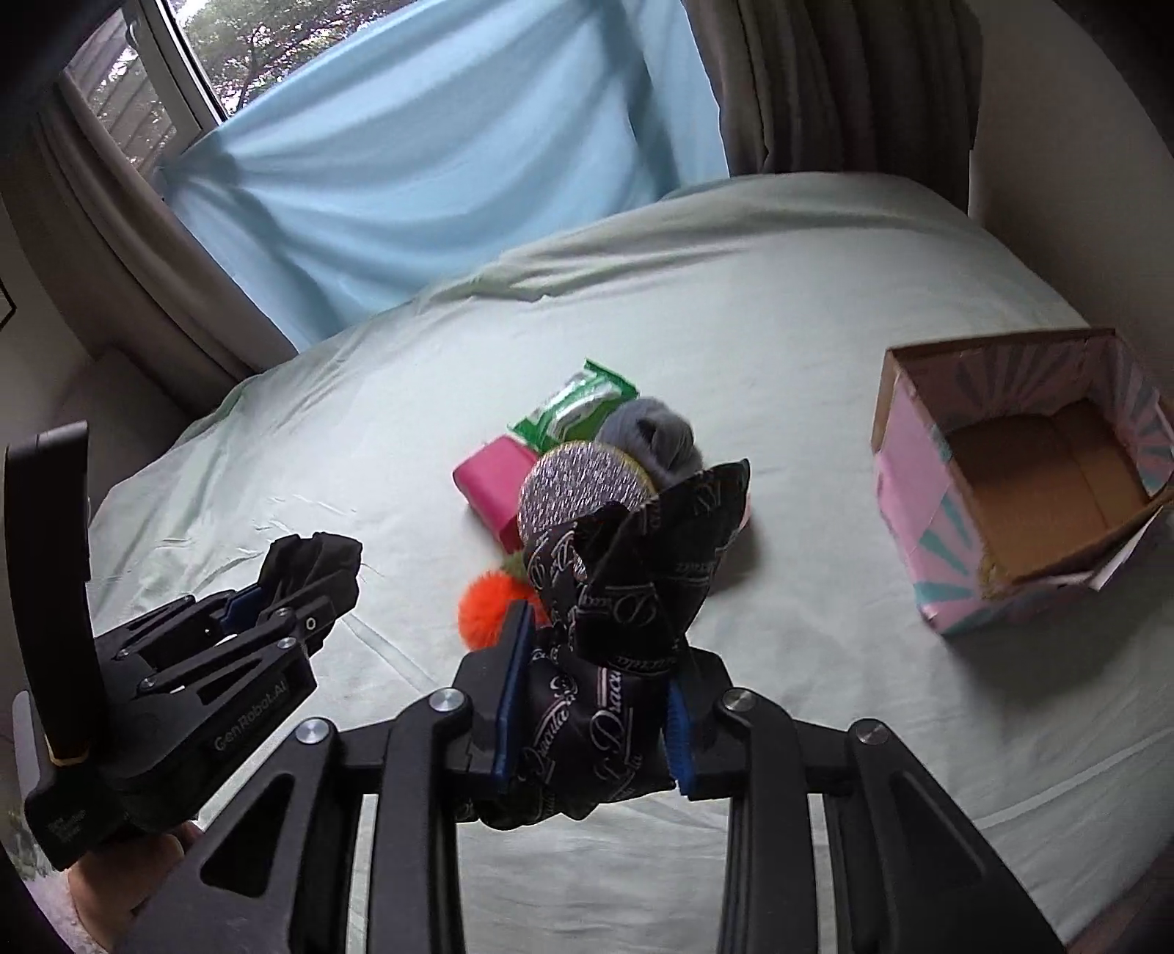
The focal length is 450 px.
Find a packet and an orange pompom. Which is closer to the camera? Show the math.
Packet: at (580, 405), depth ≈ 39.3 cm
Orange pompom: at (483, 607), depth ≈ 28.8 cm
Depths: 28.8 < 39.3
Closer: orange pompom
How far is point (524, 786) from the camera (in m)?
0.090
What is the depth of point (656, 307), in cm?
49.6
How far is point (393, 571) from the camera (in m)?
0.405
